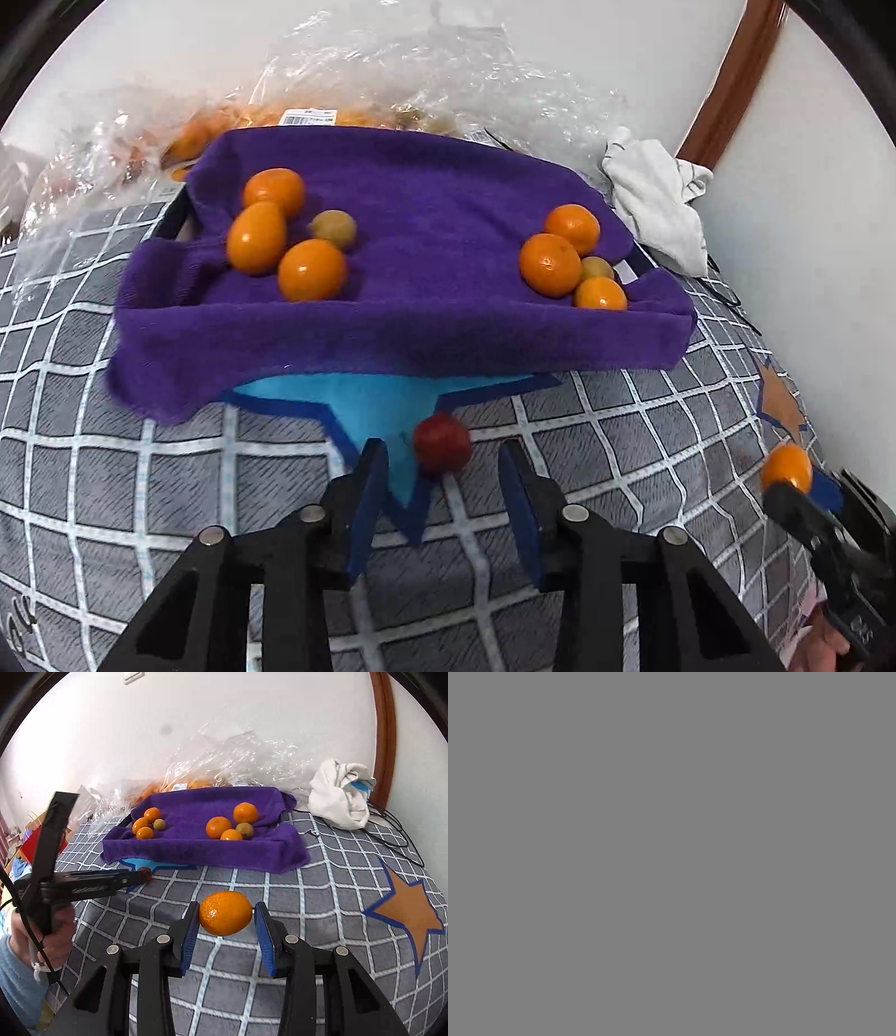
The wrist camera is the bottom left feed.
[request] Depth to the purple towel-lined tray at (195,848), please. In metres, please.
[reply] 0.233
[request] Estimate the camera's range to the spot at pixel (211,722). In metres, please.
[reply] 0.386
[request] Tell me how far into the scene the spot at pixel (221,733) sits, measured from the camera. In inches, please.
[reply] 16.0
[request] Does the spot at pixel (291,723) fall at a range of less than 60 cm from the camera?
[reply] yep
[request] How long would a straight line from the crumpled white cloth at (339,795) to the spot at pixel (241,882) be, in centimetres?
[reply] 23.2
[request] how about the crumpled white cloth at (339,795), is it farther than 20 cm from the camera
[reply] yep
